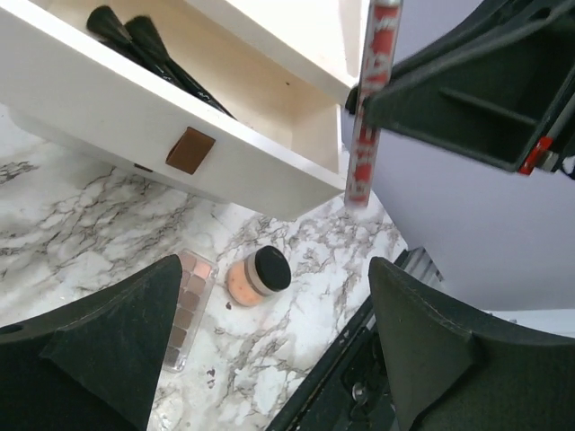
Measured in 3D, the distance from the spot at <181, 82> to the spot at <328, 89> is 12.7 cm.
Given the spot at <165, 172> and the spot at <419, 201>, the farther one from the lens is the spot at <419, 201>.
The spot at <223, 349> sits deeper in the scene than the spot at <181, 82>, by 11.9 cm.
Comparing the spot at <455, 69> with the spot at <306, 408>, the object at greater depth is the spot at <306, 408>.
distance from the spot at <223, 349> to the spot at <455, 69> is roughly 37.0 cm
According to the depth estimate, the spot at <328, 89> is 31.6 cm from the camera.
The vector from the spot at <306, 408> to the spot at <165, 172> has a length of 35.5 cm.
